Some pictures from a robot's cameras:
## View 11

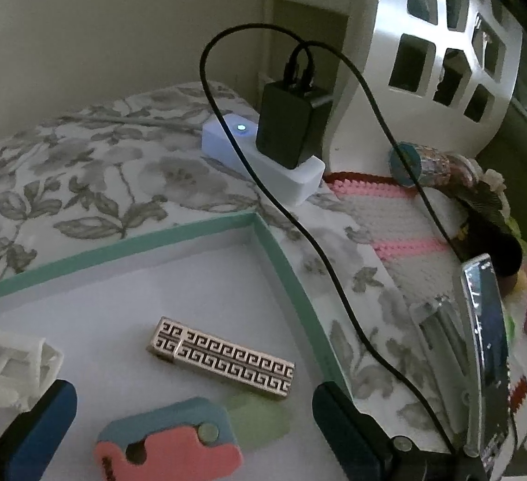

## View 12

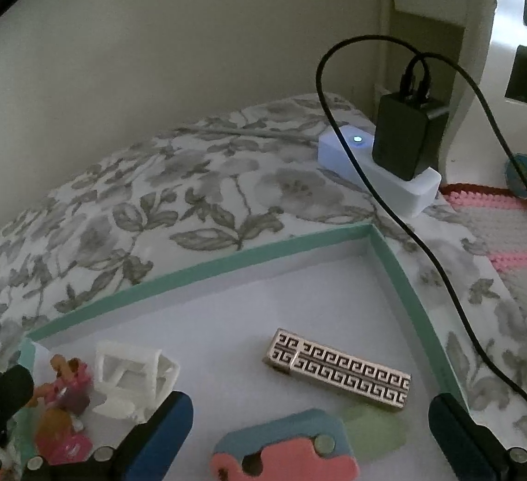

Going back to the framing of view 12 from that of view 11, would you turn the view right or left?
left
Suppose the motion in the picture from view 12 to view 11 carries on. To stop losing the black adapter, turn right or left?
left
